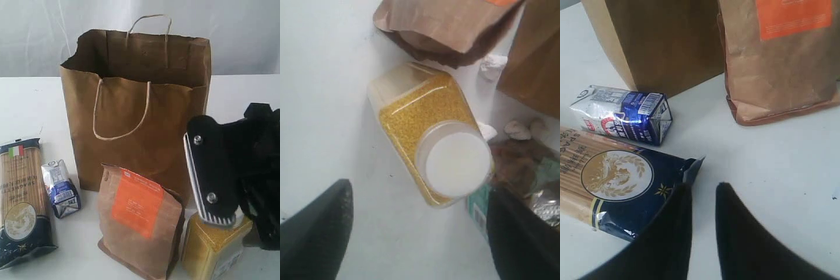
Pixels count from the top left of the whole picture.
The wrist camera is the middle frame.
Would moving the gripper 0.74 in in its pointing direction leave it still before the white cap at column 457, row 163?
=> yes
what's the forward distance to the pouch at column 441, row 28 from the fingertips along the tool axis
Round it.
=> 2 in
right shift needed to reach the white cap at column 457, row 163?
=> yes
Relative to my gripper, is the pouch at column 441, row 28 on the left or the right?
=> right
